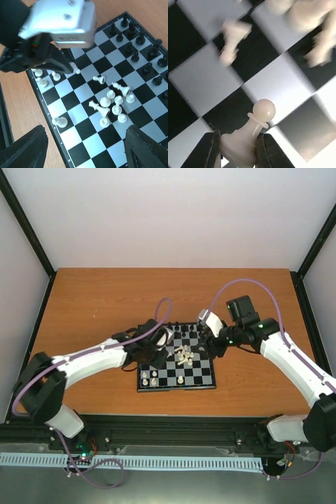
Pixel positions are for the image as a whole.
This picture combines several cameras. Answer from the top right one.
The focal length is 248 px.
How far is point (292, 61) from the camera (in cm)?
15.1
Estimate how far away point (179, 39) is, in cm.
14.7
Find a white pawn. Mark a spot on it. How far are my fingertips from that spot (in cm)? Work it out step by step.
Where the fingertips would meet: pixel (239, 148), depth ≈ 9.5 cm
White pawn: pixel (249, 137), depth ≈ 8.8 cm
Forward = object depth − fingertip depth = 8.8 − 9.5 = -0.7 cm
Right of the fingertips ≈ 0.4 cm
Down from the fingertips ≈ -0.7 cm
Distance = √(forward² + right² + down²) = √((-0.7)² + 0.4² + (-0.7)²) = 1.1 cm
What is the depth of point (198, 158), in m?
0.072
